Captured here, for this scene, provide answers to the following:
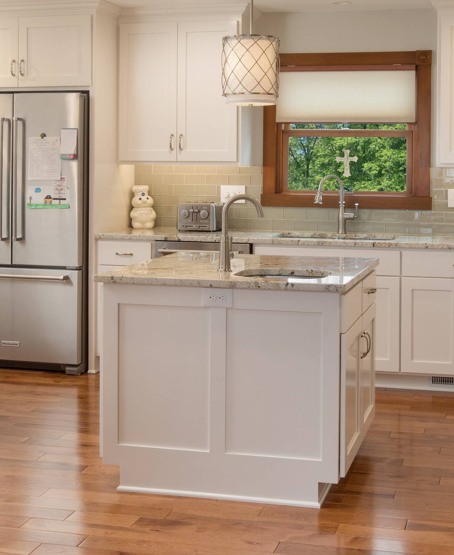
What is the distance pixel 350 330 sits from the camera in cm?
397

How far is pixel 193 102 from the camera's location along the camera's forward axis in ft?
21.3

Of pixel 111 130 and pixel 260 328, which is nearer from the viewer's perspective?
pixel 260 328

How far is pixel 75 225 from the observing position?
6226mm

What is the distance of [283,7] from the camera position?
21.4 feet

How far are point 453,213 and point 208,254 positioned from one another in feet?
7.32

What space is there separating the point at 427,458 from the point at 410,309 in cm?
153

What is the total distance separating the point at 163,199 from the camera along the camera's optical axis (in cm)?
698

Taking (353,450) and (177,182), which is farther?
(177,182)

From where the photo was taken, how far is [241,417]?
393 centimetres

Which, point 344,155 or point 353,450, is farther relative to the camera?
point 344,155

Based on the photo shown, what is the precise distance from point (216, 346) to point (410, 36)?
3.51m

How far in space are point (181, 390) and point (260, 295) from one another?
0.52 metres

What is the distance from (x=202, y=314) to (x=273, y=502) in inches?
32.3

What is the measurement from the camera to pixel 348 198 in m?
6.74

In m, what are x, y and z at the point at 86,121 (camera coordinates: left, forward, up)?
(0.93, 6.28, 1.04)

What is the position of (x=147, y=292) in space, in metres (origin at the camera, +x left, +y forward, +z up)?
(0.33, 3.95, -0.06)

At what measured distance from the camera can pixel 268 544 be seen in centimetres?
350

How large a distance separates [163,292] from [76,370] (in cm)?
256

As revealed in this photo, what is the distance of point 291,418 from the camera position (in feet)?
12.7

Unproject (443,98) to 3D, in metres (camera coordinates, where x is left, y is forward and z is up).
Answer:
(-1.38, 6.11, 1.14)
